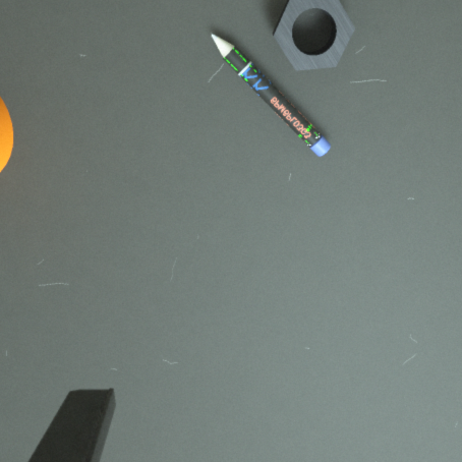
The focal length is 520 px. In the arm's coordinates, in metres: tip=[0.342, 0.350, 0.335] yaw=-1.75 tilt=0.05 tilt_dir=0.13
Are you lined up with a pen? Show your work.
Pen: pixel (272, 97)
Going straight down, the gripper lands at: (282, 111)
Gap right in the picture ≈ -0.007 m
Gap up in the picture ≈ 0.009 m
Picture right, in the arm's axes = (cos(yaw), sin(yaw)) = (cos(-1.75), sin(-1.75)) = (-0.178, -0.984)
Picture up, in the arm's axes = (-sin(yaw), cos(yaw)) = (0.984, -0.178)
Move = gap right × picture right + gap up × picture up = -0.007 × (-0.178, -0.984) + 0.009 × (0.984, -0.178) = (0.010, 0.005) m
Target = tip + move = (0.342, 0.350) + (0.010, 0.005) = (0.352, 0.355) m
Distance to move = √(0.010² + 0.005²) = 0.011 m
Lined up (within 0.02 m)? 0.011 < 0.02, so yes
